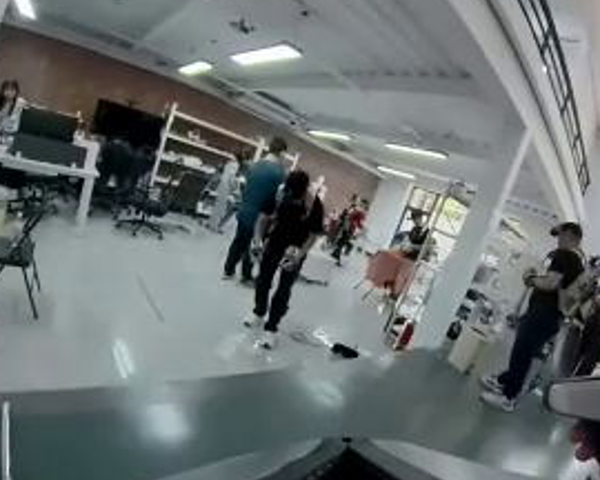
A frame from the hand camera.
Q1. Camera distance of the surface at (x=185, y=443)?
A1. Approx. 3.9 feet

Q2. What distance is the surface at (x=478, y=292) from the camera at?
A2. Approx. 12.4 feet

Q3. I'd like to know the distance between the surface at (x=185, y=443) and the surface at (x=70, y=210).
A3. Approx. 14.8 feet

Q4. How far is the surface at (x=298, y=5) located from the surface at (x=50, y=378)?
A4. Approx. 11.1 feet

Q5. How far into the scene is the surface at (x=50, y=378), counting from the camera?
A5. Approx. 5.1 feet

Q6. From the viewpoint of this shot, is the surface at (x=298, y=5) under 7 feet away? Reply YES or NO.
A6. NO

